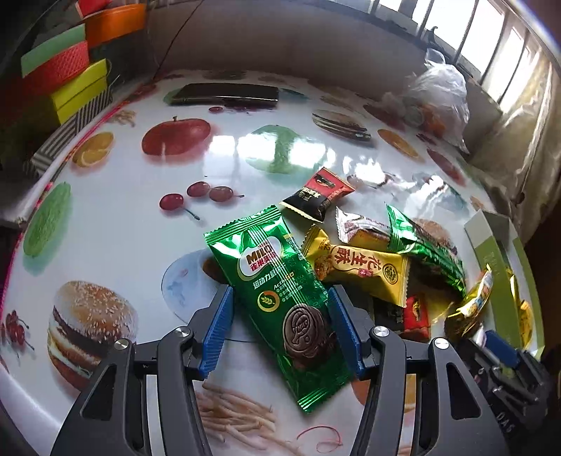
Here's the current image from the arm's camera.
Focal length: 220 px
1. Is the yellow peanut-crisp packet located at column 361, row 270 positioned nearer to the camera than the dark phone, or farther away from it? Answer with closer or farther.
Closer.
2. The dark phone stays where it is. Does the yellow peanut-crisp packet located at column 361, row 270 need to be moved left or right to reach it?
Left.
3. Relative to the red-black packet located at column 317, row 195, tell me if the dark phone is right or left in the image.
Left.
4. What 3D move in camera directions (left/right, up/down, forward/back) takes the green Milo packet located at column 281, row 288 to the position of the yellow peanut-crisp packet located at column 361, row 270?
Right by 5.1 cm; up by 0.8 cm; forward by 0.7 cm.
